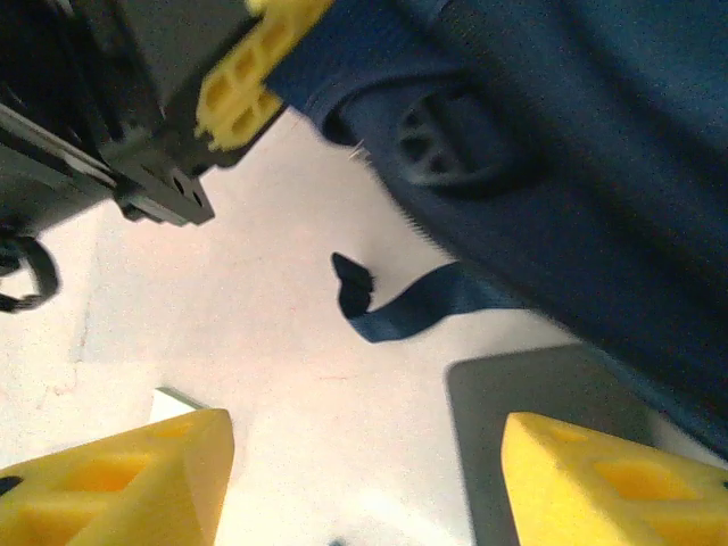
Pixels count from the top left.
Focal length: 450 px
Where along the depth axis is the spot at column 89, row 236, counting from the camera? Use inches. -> approximately 15.9 inches
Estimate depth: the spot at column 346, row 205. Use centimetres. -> approximately 25.0 centimetres
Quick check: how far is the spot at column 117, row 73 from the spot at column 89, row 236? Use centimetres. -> approximately 33.4 centimetres
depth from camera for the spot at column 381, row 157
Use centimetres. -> approximately 12.0 centimetres
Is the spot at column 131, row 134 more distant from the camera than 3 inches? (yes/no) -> yes
